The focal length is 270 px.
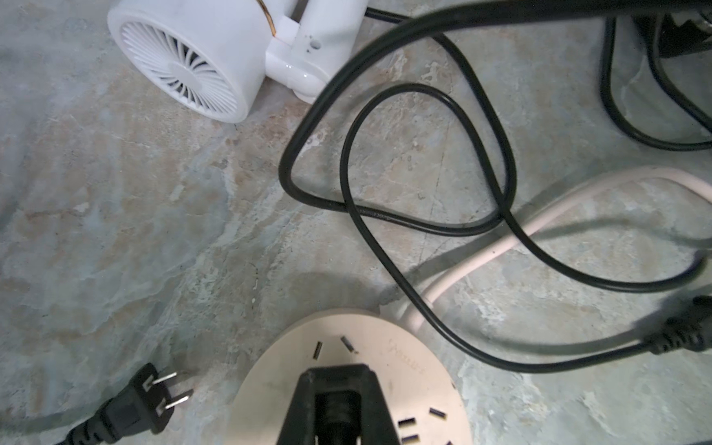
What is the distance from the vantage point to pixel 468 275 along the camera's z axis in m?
0.164

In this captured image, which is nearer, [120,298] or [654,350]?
[120,298]

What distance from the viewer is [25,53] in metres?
0.161

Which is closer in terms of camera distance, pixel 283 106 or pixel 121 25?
pixel 121 25

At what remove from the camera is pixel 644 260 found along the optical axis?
0.584 ft

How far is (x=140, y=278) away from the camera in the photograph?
14.4 cm

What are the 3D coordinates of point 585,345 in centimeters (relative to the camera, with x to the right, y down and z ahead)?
(13.0, 6.6, 16.4)

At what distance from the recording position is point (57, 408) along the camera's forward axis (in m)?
0.128

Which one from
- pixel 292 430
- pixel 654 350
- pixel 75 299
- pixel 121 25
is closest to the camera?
pixel 292 430

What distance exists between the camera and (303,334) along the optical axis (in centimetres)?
12.1

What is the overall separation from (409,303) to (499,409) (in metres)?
0.071

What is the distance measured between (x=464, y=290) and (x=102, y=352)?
0.200 m

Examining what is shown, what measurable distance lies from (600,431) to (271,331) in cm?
18.7

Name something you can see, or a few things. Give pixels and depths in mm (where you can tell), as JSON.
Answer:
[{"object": "peach cable", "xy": [545, 217]}, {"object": "white dryer", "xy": [193, 42], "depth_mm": 108}, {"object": "tabletop", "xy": [122, 231], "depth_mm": 148}, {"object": "black plug", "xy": [336, 410], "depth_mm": 72}, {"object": "loose plug", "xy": [142, 410], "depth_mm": 117}]

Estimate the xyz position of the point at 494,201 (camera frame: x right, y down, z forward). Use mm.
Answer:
(84, -12, 174)

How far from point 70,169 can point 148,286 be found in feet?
0.272

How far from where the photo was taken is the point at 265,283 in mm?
151

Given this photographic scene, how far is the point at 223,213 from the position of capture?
156 millimetres
